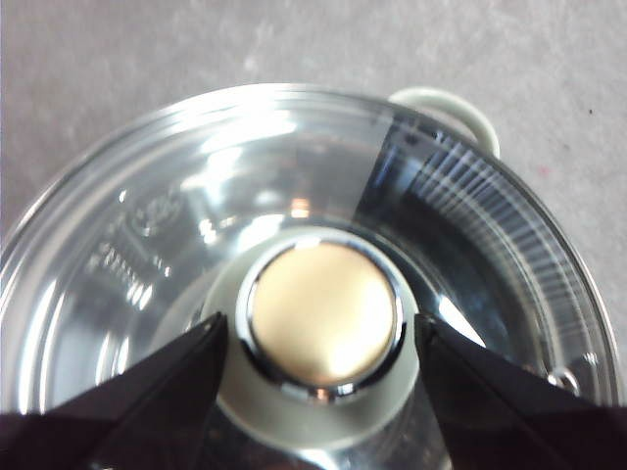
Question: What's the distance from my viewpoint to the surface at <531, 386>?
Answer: 3.4 inches.

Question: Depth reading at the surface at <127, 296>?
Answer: 8.5 inches.

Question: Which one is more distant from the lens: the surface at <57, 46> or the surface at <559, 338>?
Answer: The surface at <57, 46>.

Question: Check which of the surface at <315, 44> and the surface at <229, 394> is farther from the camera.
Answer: The surface at <315, 44>.

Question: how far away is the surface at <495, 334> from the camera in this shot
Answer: 8.9 inches.

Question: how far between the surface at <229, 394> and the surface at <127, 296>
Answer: 4.4 inches.

